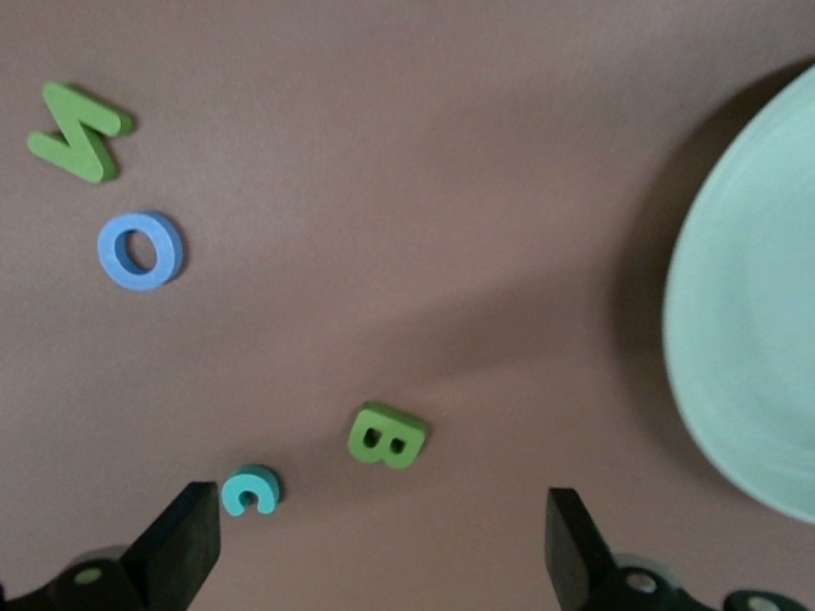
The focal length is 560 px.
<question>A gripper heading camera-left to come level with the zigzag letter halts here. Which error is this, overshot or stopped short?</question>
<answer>stopped short</answer>
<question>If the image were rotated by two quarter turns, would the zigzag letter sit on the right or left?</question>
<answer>right</answer>
